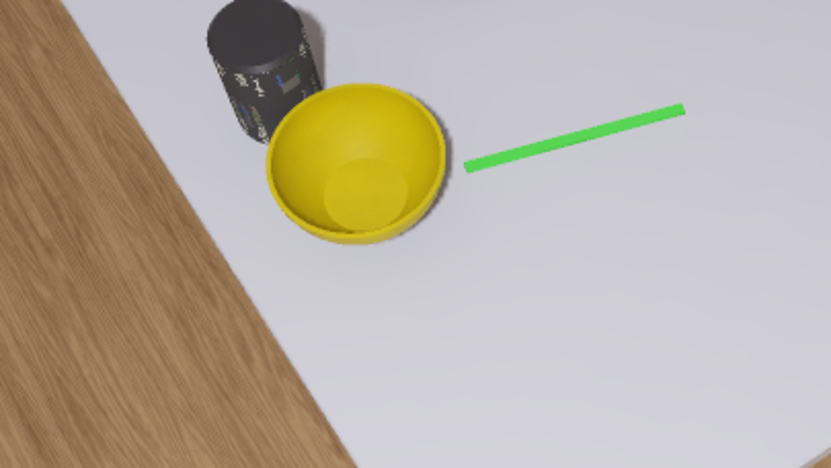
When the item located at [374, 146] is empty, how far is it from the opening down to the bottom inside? 5.5 centimetres
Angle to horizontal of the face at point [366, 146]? 45°
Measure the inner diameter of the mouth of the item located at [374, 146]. 13.1 centimetres
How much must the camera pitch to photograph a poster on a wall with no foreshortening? 61°
